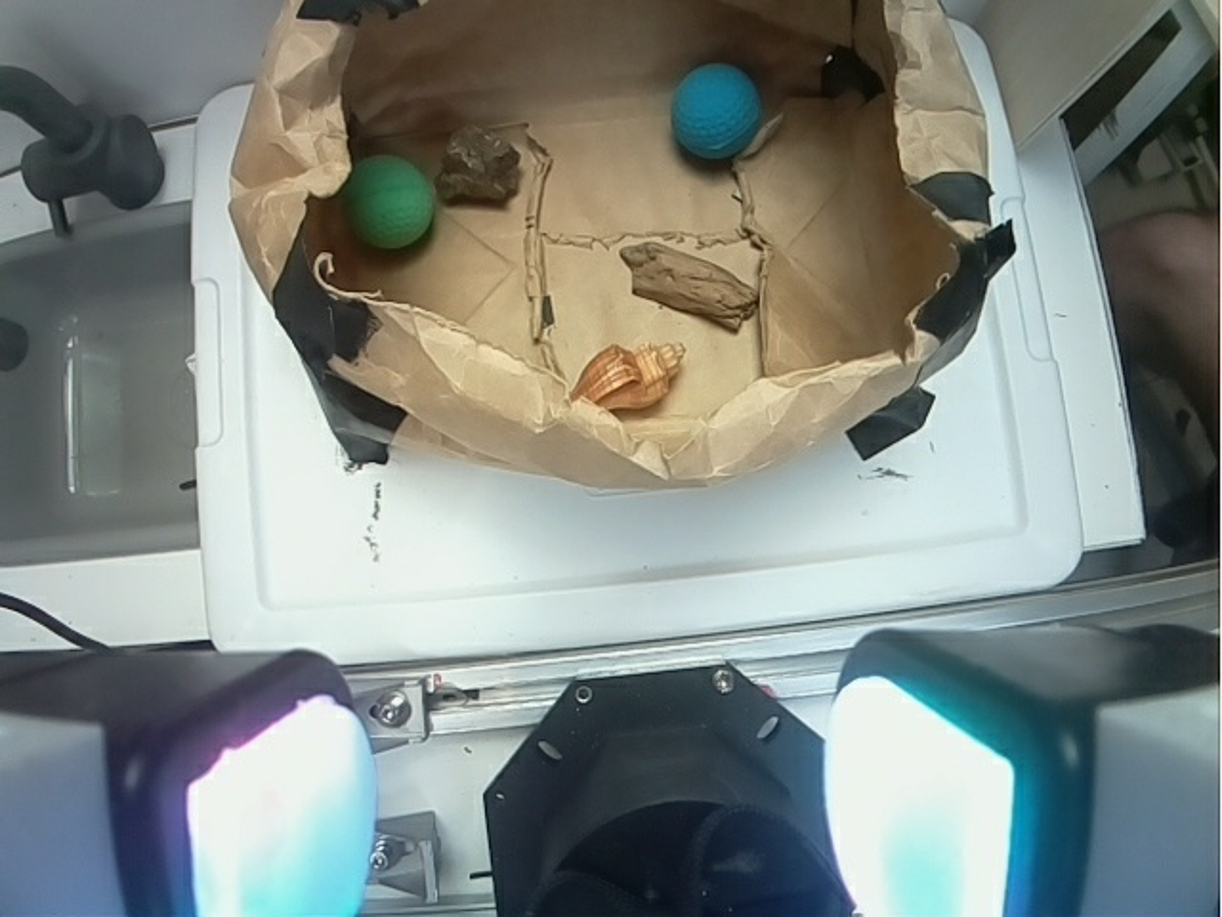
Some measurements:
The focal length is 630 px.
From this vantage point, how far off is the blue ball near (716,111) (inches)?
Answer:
10.7 in.
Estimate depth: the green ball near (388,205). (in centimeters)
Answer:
27.5 cm.
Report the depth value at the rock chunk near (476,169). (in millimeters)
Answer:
280 mm.
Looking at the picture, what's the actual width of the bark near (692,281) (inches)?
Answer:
1.0 in.
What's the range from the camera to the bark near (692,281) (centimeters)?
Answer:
29.3 cm.
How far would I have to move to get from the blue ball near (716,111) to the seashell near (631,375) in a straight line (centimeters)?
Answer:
12.6 cm.
